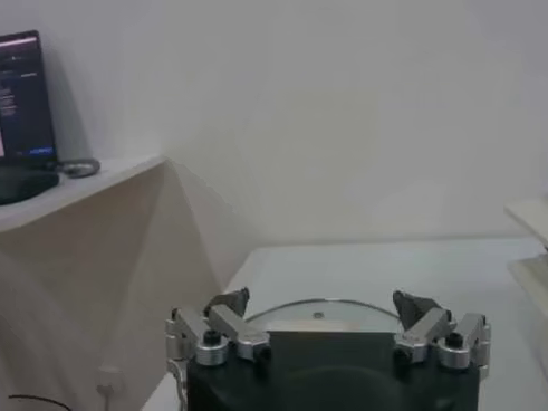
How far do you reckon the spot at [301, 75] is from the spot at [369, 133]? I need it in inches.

6.1 inches

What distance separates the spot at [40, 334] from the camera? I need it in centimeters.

103.1 centimeters

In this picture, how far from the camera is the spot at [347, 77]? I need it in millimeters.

618 millimeters

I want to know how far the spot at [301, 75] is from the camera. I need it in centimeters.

63.8 centimeters

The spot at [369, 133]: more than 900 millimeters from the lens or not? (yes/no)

no

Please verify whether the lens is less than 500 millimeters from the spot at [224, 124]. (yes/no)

no

